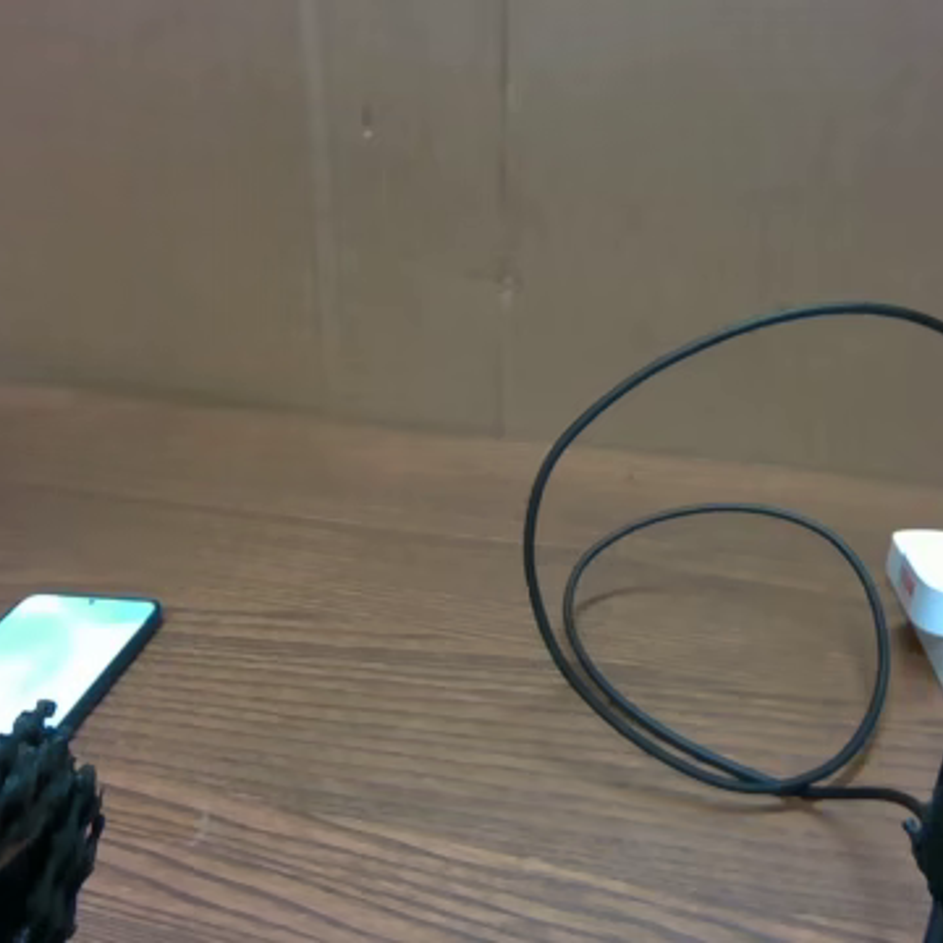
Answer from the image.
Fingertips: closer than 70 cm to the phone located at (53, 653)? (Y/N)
Y

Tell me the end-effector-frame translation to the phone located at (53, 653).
21.9 cm left / 17.0 cm down / 24.8 cm forward

